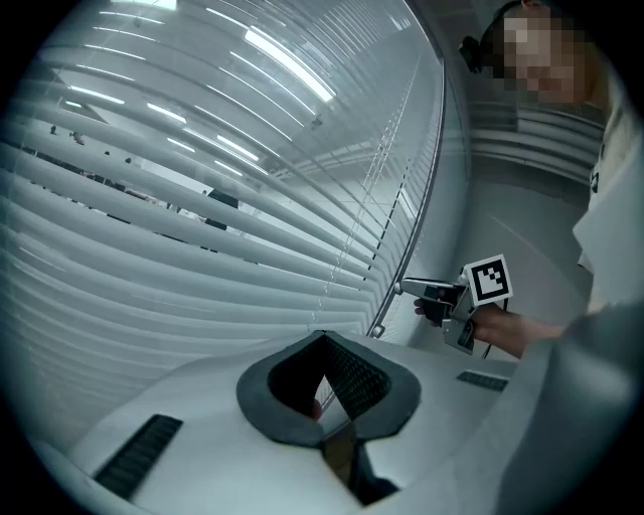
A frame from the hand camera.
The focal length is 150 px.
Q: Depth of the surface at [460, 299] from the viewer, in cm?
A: ~17.9 cm
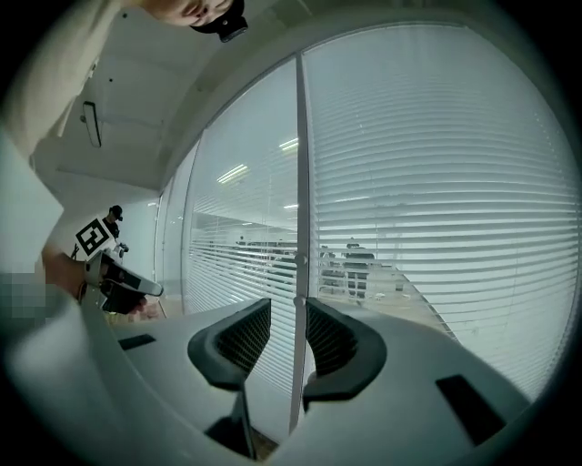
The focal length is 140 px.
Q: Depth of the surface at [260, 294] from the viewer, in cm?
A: ~40.4 cm
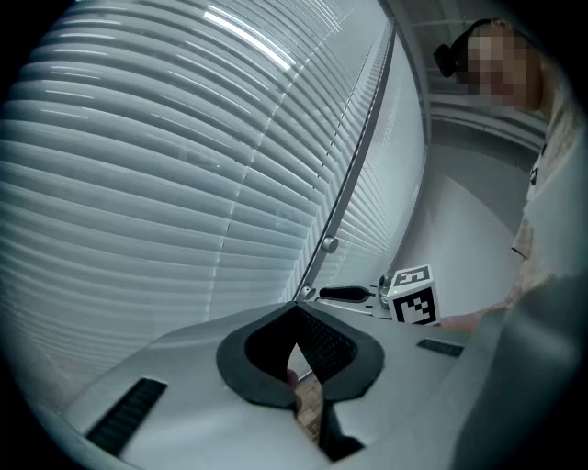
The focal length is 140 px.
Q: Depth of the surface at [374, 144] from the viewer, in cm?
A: ~32.7 cm
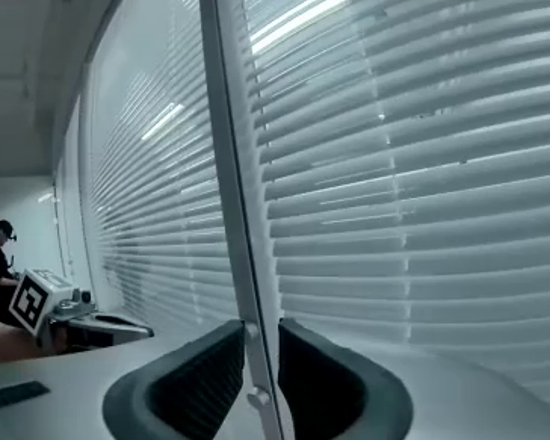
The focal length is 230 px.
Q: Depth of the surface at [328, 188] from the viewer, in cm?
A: ~23.9 cm
